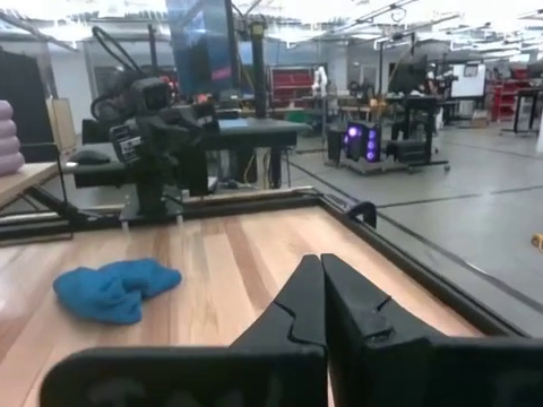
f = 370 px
Operator: How far apart, point to point, are pixel column 300, row 51 and pixel column 348, row 363, in cm?
Robot: 587.9 cm
Operator: Length of the straight line joining pixel column 163, row 325 and pixel column 257, row 77, in cm?
Robot: 138.9 cm
Operator: In this image, which is closer: pixel column 199, row 128 or pixel column 63, row 313?
Robot: pixel column 63, row 313
Operator: Give me the depth of pixel column 163, row 325. I need it in cm.
Robot: 42.6 cm
